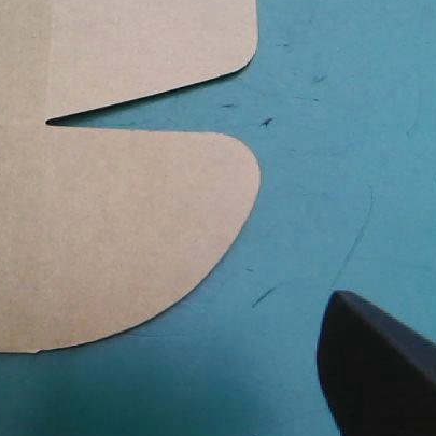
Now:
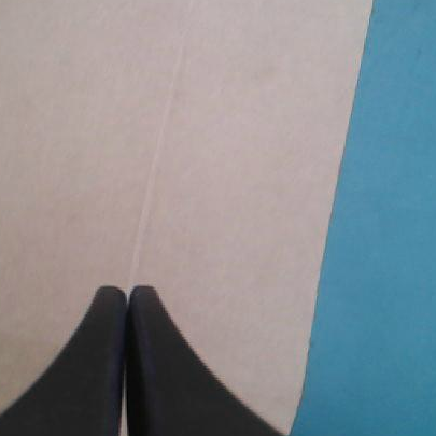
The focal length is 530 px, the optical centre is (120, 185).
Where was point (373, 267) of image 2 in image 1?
out of view
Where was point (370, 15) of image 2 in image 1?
out of view
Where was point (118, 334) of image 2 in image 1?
on the gripper
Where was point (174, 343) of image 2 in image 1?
on the gripper
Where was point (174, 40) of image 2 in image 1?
out of view
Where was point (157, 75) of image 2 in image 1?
out of view
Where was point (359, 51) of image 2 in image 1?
out of view
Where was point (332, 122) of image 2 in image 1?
out of view
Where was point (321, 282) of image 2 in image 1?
out of view
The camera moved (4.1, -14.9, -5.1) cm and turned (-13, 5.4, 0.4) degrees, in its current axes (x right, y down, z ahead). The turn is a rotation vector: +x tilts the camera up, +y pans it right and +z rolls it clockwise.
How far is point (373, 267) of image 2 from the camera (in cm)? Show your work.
Same point in image 1: out of view, so can't triangulate
Depth ≈ 29.7 cm
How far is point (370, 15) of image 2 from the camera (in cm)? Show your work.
Same point in image 1: out of view, so can't triangulate
Depth ≈ 30.9 cm
